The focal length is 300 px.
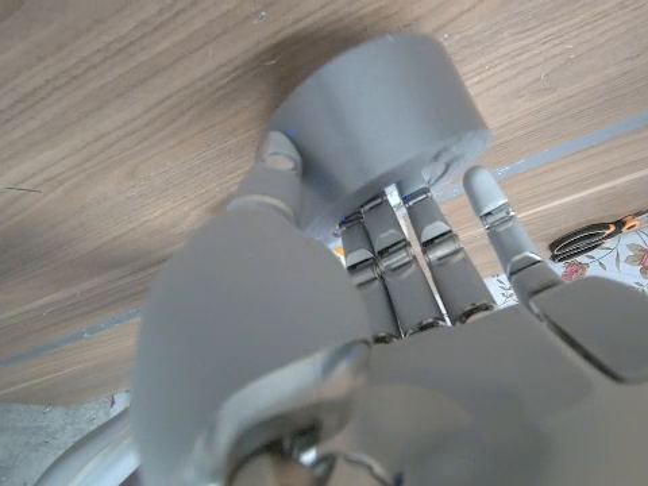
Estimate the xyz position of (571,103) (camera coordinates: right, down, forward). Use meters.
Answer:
(0.226, -0.118, 0.248)

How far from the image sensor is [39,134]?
0.243 metres

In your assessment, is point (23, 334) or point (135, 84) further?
point (23, 334)

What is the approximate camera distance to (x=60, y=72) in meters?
0.212

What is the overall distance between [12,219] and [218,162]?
0.186 metres

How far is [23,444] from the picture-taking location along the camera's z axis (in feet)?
2.397

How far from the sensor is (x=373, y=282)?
0.110 meters

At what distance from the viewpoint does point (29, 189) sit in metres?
0.280

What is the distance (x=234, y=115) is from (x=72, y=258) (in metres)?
0.246

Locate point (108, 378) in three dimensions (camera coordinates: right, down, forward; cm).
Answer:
(-43.9, 26.2, 68.6)

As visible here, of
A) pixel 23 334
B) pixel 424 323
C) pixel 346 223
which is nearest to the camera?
pixel 424 323

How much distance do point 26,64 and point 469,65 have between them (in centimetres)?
28.2

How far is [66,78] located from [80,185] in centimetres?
9.2

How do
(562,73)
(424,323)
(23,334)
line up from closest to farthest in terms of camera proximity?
1. (424,323)
2. (562,73)
3. (23,334)

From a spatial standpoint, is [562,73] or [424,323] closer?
[424,323]

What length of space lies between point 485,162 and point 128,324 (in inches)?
21.00

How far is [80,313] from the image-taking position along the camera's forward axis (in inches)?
17.63

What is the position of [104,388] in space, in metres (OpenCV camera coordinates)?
(-0.480, 0.300, 0.736)

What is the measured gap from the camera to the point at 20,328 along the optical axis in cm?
46.4

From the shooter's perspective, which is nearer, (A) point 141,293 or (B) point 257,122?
(B) point 257,122

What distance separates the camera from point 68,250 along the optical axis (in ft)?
1.128

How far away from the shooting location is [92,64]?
20.8cm

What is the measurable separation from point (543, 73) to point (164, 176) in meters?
0.324
